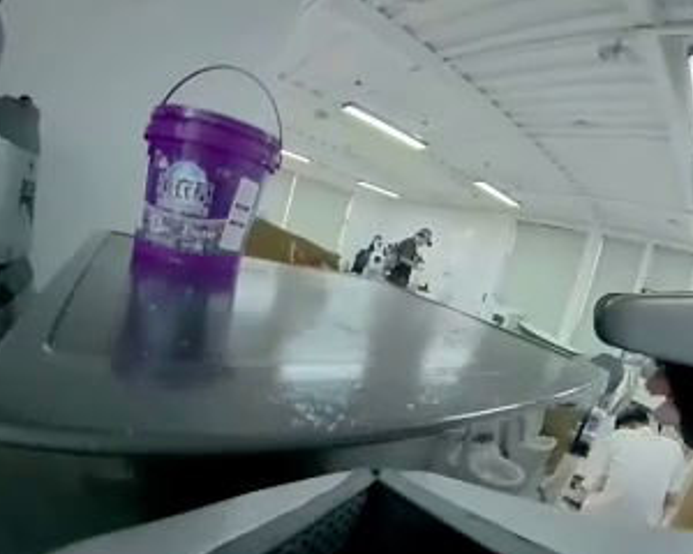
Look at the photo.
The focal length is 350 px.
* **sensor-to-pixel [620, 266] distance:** 454.6 centimeters
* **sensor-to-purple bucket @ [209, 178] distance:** 35.8 centimeters
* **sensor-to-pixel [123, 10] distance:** 99.6 centimeters
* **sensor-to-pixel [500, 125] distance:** 313.8 centimeters
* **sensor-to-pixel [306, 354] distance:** 20.7 centimeters
